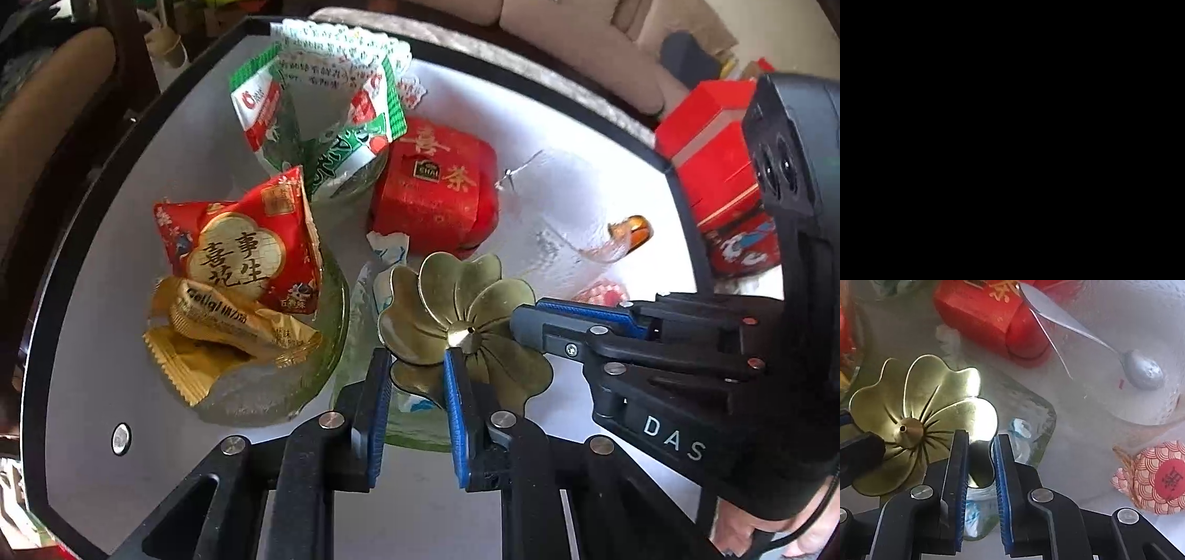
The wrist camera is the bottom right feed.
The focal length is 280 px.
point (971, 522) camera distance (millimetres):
168
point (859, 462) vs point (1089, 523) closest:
point (1089, 523)
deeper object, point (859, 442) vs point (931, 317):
point (931, 317)
